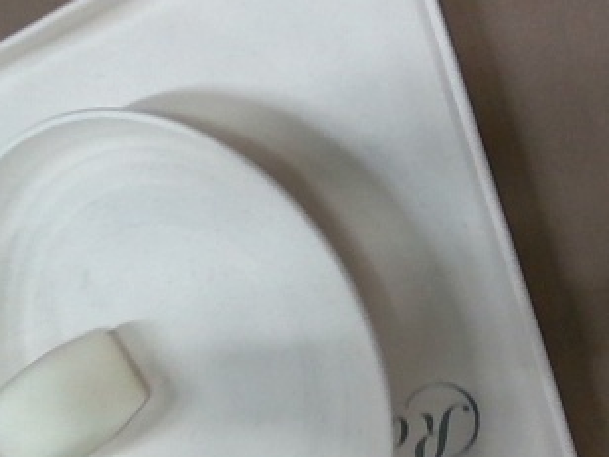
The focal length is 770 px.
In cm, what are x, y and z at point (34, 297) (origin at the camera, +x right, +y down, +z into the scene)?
(-10.9, 2.8, 31.5)

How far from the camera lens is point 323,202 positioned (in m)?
0.248

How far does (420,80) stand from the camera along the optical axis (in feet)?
0.734

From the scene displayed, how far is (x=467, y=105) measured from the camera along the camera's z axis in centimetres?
21.3

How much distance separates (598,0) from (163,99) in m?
0.145

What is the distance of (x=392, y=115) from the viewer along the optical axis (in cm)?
23.0

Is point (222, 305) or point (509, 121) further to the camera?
point (222, 305)

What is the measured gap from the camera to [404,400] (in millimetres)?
250

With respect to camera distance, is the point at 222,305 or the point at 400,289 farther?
the point at 222,305

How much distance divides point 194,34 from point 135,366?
0.129m

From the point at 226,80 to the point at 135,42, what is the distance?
3.9 centimetres

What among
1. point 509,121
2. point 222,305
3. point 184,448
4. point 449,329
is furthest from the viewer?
point 184,448

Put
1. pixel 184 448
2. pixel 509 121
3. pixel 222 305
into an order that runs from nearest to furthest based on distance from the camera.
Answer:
pixel 509 121 < pixel 222 305 < pixel 184 448

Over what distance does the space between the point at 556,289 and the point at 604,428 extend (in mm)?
44

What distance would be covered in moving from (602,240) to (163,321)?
0.160 meters

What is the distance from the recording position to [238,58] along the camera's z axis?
0.822 feet

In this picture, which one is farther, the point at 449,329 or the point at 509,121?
the point at 449,329

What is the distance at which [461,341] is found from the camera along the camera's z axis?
23.6cm

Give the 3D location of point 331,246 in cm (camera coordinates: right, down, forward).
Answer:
(0.9, 0.6, 24.9)

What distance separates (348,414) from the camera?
26.0cm

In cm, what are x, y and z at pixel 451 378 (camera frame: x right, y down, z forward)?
(4.7, 4.8, 24.0)

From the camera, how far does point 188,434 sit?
0.971 feet

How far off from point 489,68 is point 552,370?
92mm
